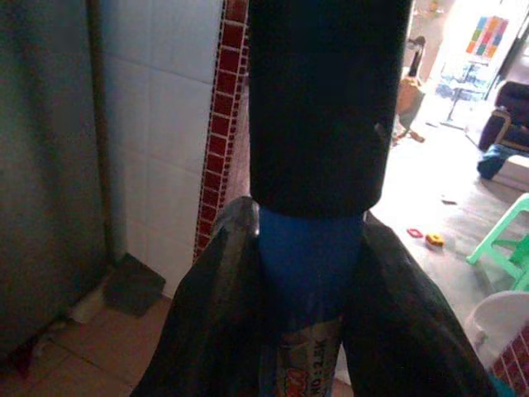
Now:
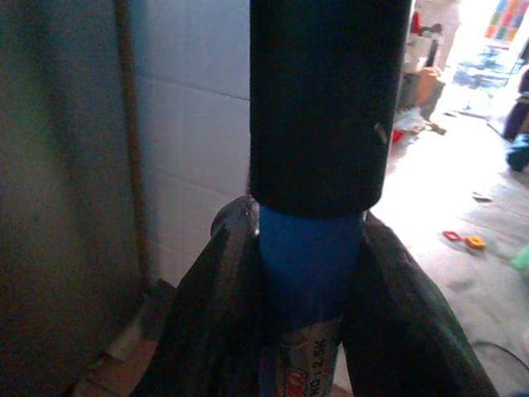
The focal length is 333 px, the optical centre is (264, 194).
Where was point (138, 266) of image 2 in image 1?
[104, 237]
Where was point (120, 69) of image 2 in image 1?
[90, 49]
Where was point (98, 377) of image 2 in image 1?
[59, 338]
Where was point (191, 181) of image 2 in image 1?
[155, 158]
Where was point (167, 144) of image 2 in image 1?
[134, 122]
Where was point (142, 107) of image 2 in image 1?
[112, 86]
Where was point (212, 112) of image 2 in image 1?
[174, 93]
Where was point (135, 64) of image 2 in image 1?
[107, 46]
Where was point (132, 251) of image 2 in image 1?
[98, 222]
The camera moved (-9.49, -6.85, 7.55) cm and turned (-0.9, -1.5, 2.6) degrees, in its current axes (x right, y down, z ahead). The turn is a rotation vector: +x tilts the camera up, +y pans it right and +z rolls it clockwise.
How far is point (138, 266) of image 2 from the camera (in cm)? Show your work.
Match in image 1: (104, 237)
Lens distortion: small
Corrected for the turn = (104, 237) rotated by (0.9, 1.5, -2.6) degrees = (117, 238)
Shift in y = 238 - 266 = -28 px
Pixels from centre = 238 - 194 = 44 px
Depth = (focal length * move down - pixels from centre * move ahead) / shift = (333 * (-6.85) - 44 * 7.55) / (-28) = (-2281.05 - 332.2) / (-28) = -2613.25 / (-28) = 93.3 cm
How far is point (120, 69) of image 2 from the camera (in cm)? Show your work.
Match in image 1: (90, 49)
Lens distortion: small
Corrected for the turn = (90, 49) rotated by (0.9, 1.5, -2.6) degrees = (93, 53)
Shift in x = 93 - 120 = -27 px
Pixels from centre = 93 - 264 = -171 px
Depth = (focal length * move right - pixels from centre * move ahead) / shift = (333 * (-9.49) - (-171) * 7.55) / (-27) = (-3160.17 - (-1291.05)) / (-27) = -1869.12 / (-27) = 69.2 cm
